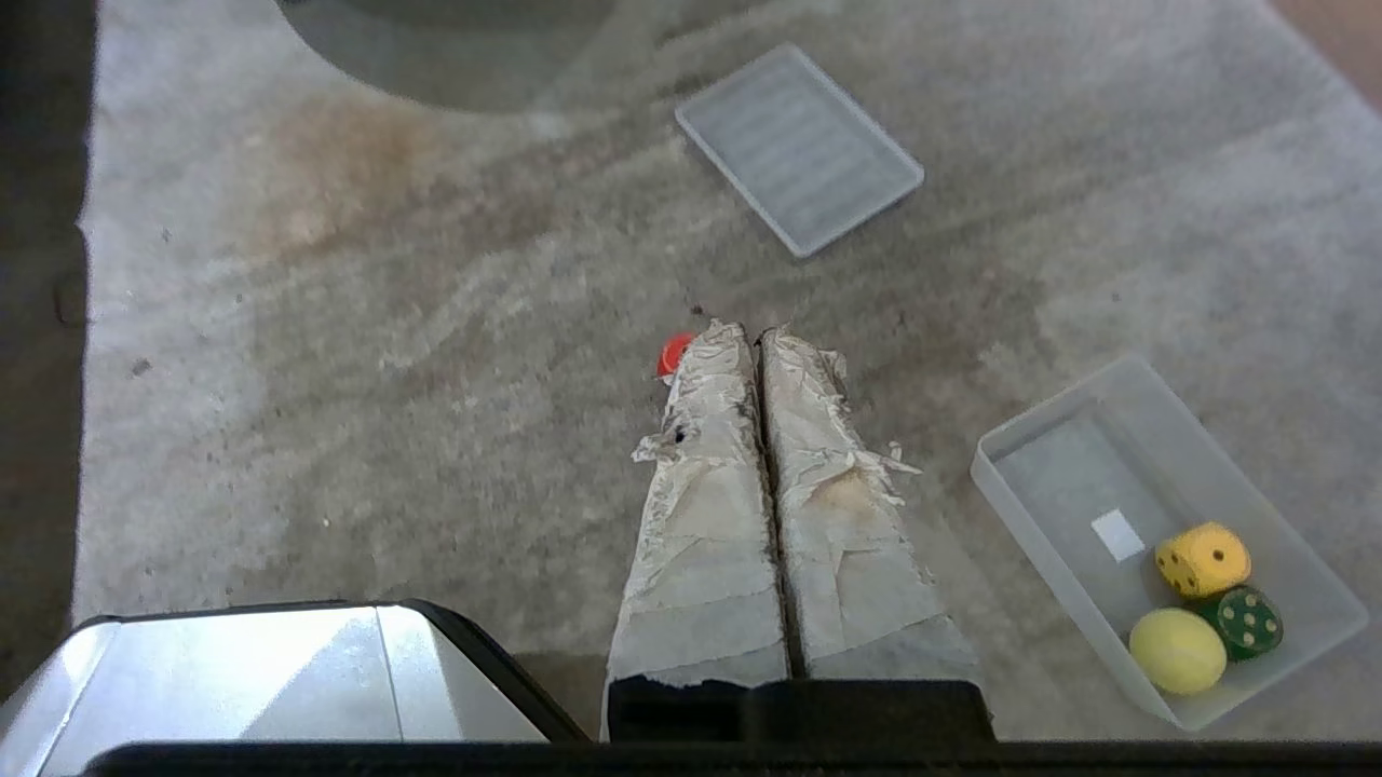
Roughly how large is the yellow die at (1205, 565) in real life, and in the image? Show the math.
True span ~ 5.7 cm
Edge pixels: (1187, 529), (1219, 593)
Span in the image = sqrt((1219 - 1187)**2 + (593 - 529)**2) = 72 px
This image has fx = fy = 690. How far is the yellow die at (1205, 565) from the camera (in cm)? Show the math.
Distance from the camera = focal length * true span / span in the image = 690 * 5.7 / 72 = 54.6 cm
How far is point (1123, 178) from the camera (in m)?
0.789
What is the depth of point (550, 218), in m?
0.856
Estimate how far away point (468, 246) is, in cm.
85.3
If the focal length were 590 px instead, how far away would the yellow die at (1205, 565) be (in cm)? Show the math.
Distance from the camera = focal length * true span / span in the image = 590 * 5.7 / 72 = 46.7 cm
